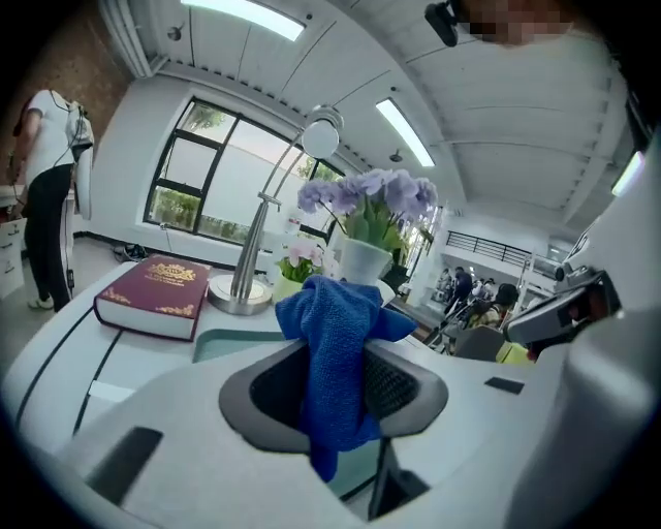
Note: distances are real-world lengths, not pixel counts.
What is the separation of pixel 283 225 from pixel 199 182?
1.594 meters

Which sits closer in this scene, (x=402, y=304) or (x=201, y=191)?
(x=201, y=191)

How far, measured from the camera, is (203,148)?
1.745 metres

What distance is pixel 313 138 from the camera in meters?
0.172

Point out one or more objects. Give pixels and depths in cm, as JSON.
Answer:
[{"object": "blue cloth", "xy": [336, 351], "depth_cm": 8.1}, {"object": "pot", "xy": [365, 260], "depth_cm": 15.8}]

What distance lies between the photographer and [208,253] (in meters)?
2.160

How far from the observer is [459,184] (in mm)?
2165

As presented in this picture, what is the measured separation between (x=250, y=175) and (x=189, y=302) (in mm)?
2867

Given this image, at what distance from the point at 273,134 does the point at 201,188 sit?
154.5 centimetres

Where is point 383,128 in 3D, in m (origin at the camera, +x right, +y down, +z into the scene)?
(0.797, -2.011, 1.844)

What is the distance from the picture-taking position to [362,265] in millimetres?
160

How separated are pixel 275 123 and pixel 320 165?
1199mm

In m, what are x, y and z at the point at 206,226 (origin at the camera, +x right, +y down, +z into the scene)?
(-2.071, -0.595, 2.159)

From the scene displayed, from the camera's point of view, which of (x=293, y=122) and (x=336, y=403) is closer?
(x=336, y=403)

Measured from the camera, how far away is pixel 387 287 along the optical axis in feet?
2.820

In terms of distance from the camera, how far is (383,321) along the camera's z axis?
10.6 centimetres

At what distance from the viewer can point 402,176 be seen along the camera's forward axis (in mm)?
136

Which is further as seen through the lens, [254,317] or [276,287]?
[276,287]
